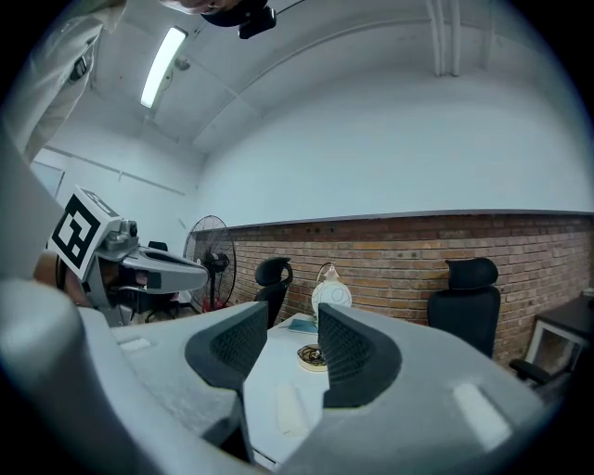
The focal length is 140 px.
**Question:** Quick one: depth of the spot at <268, 269>?
A: 0.758 metres
B: 1.621 metres
C: 0.354 metres
**Answer:** A: 0.758 metres

**Question:** Compute the depth of the spot at <392, 254> in camera coordinates.
A: 0.753 metres
B: 0.219 metres
C: 0.406 metres
D: 1.395 metres
**Answer:** A: 0.753 metres

**Question:** The spot at <183, 156>: how much farther than the spot at <328, 157>?
A: 1.163 metres
B: 0.272 metres
C: 2.405 metres
D: 0.562 metres
**Answer:** A: 1.163 metres

**Question:** Could you estimate how far the spot at <208, 152> is from the camera?
A: 2.418 metres
B: 1.202 metres
**Answer:** A: 2.418 metres

**Question:** camera to the spot at <299, 358> longer than camera to the spot at <351, 326>?
A: No
B: Yes
**Answer:** B: Yes

